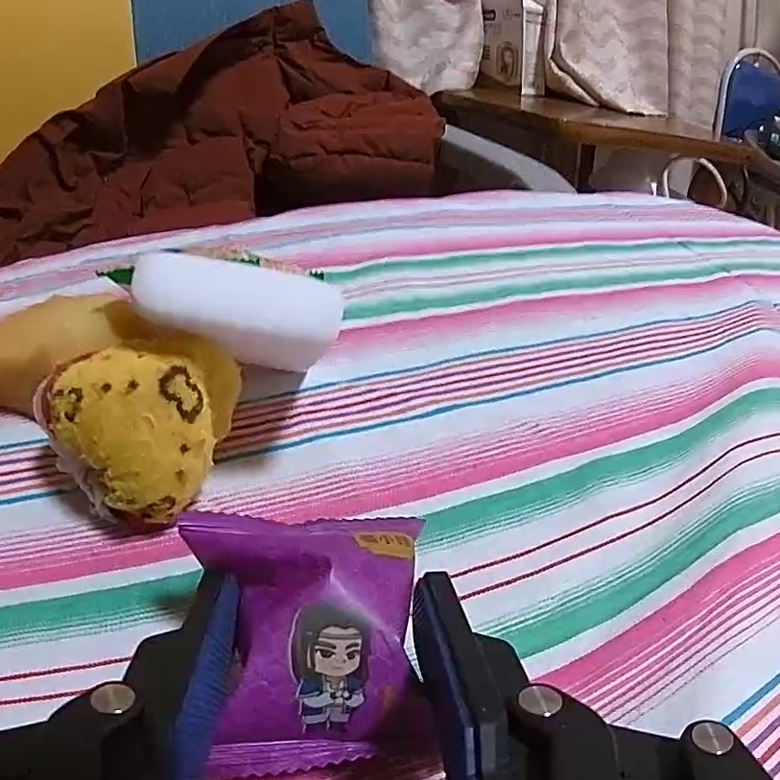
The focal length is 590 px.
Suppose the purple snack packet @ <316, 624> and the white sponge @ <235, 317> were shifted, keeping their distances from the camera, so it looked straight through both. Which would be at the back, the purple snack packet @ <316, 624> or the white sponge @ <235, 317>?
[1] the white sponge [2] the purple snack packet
[1]
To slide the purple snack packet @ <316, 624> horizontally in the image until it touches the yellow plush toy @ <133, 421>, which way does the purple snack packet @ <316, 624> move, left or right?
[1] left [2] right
[1]
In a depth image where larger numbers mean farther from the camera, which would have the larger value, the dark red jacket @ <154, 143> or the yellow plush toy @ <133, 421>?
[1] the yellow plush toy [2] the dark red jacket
[2]
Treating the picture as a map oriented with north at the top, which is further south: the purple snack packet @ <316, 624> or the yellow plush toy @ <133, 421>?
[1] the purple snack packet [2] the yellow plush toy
[1]
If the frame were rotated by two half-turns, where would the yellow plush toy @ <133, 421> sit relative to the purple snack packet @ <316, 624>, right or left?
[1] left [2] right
[1]
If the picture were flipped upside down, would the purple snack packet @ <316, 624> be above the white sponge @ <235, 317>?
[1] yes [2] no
[1]
